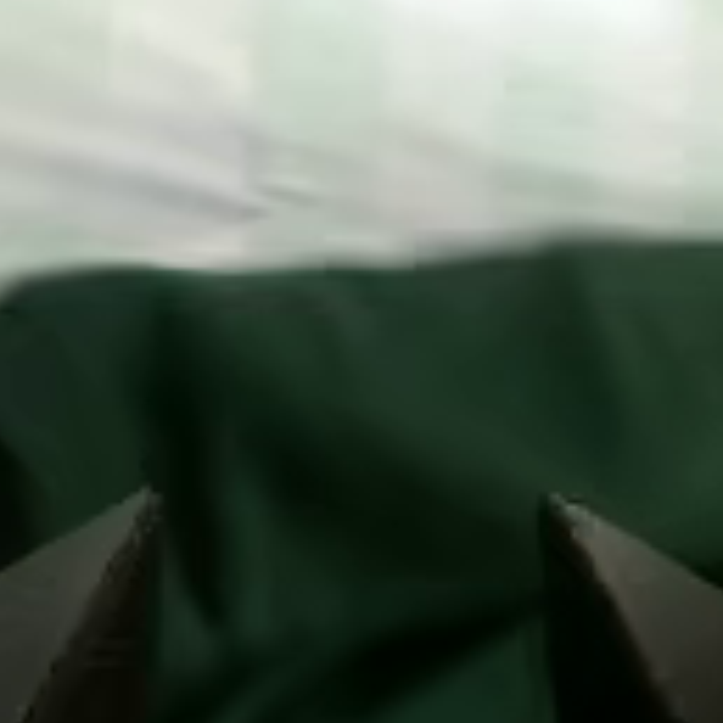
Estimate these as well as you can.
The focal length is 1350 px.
Q1. Give me the direct distance from point (47,204) to point (512,187). Measure in mm. A rough figure will do. Return JSON.
A1. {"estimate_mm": 137}

Q2. Between point (496,36) and point (445,243), what's the distance (mm)? A rough figure will do. Return JSON.
A2. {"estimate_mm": 65}

Q3. Work out how far point (512,187) is from the camera's viewpoint. Measure in mm. A rough figure will do. Return JSON.
A3. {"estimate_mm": 375}

Q4. How far is point (574,14) from where the picture was taken (mm)? A rough figure will do. Return JSON.
A4. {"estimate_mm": 395}

Q5. Give the depth of point (445,243) relative to the camera. Measure in mm. A rough figure will do. Return JSON.
A5. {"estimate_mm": 358}

Q6. Which has the lower depth value, point (496,36) or point (47,204)? Return JSON.
A6. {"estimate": "point (47,204)"}

